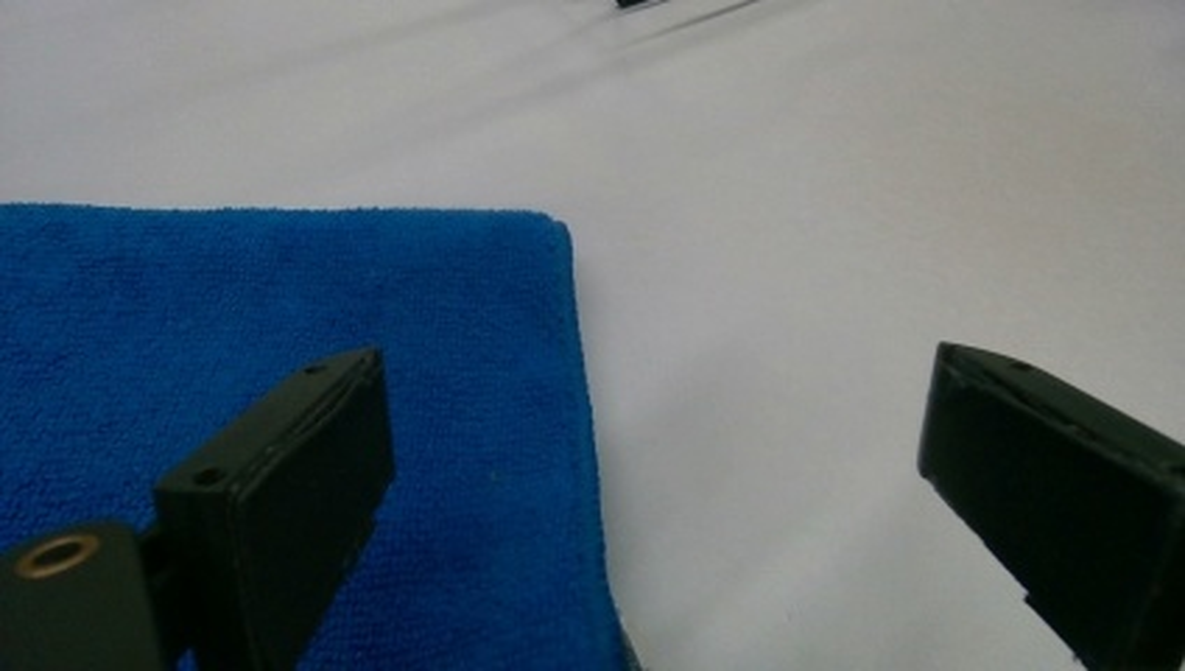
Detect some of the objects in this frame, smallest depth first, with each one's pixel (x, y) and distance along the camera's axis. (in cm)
- black metal object: [252, 540]; 7.0 cm
- black metal object: [1082, 501]; 7.4 cm
- blue towel: [129, 336]; 13.9 cm

